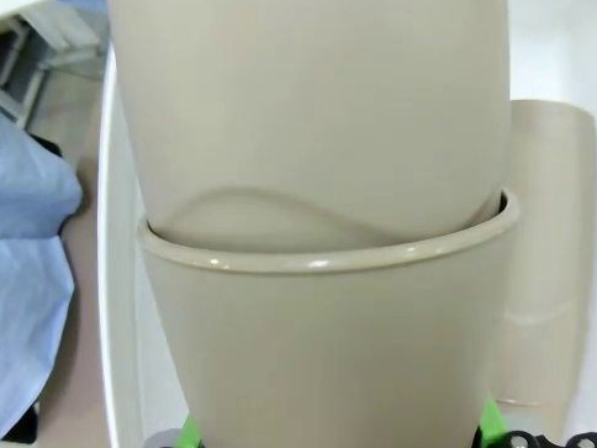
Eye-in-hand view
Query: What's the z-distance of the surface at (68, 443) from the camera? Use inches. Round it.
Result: 17 in
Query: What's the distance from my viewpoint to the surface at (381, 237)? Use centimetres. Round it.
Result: 6 cm
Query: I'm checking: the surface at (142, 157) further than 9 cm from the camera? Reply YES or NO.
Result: NO
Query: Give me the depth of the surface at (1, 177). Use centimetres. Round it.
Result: 41 cm
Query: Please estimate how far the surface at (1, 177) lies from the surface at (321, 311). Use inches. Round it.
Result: 19 in
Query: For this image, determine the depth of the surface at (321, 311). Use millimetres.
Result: 62 mm
